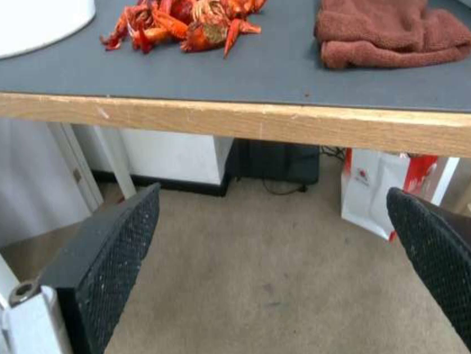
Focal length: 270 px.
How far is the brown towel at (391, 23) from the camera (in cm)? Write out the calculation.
Real size ≈ 12.8 cm
Edges: (316, 23), (461, 23)
Apparent size = 461 − 316 = 145 px
Distance = focal length × real size ÷ apparent size = 270 × 12.8 ÷ 145 = 23.8 cm
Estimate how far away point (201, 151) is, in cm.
108.3
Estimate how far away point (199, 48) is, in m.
0.295
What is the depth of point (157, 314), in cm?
89.1
